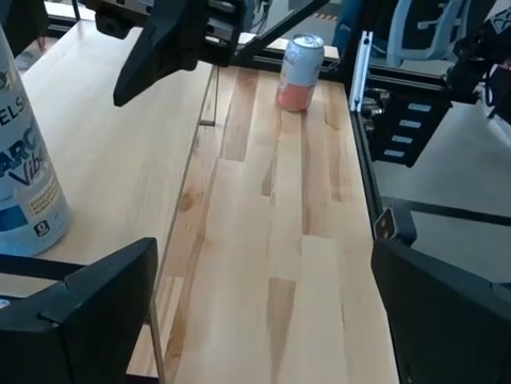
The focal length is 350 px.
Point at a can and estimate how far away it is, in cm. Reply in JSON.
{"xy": [305, 52], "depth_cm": 56.1}
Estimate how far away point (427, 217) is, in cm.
166.7
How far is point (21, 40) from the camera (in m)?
0.20
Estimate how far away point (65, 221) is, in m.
0.23
